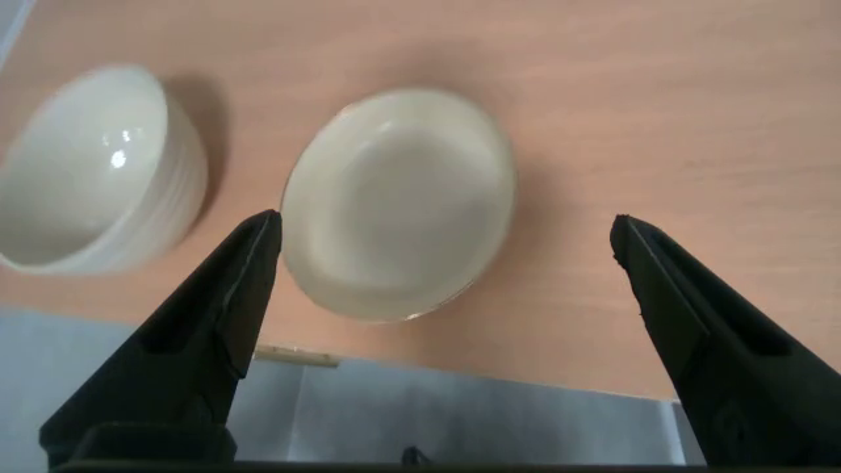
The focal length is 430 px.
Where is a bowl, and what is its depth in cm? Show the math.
Position in the image: (401, 191)
Edges: (281, 205), (514, 205)
Apparent size = 514 − 281 = 233 px
Real size ≈ 14.2 cm
Depth = focal length × real size / apparent size = 430 × 14.2 / 233 = 26.2 cm
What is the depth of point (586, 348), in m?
0.212
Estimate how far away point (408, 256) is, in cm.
25.9
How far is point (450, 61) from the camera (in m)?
0.311
